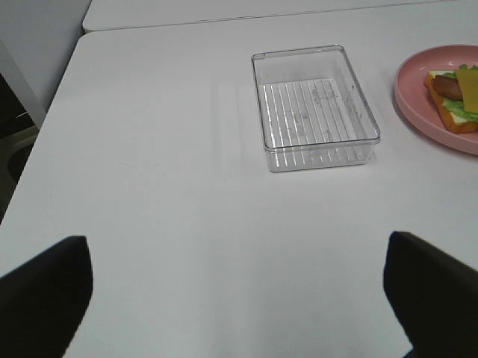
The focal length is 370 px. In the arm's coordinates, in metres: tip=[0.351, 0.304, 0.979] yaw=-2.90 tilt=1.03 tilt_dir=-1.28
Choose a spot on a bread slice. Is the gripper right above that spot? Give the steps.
Bread slice: pixel (457, 124)
Where the gripper would land: below the image
Gap right in the image: about 0.256 m
Gap up in the image: about 0.265 m
Image right, in the arm's axes = (cos(yaw), sin(yaw)) = (cos(-2.90), sin(-2.90)) = (-0.971, -0.239)
Image up, in the arm's axes = (-sin(yaw), cos(yaw)) = (0.239, -0.971)
Move = gap right * image right + gap up * image up = 0.256 * (-0.971, -0.239) + 0.265 * (0.239, -0.971) = (-0.185, -0.318) m
Target = tip + move = (0.351, 0.304) + (-0.185, -0.318) = (0.166, -0.014) m
Length of the move = sqrt((-0.185)^2 + (-0.318)^2) = 0.368 m
Lined up (within 0.02 m)? 0.368 >= 0.02, so no
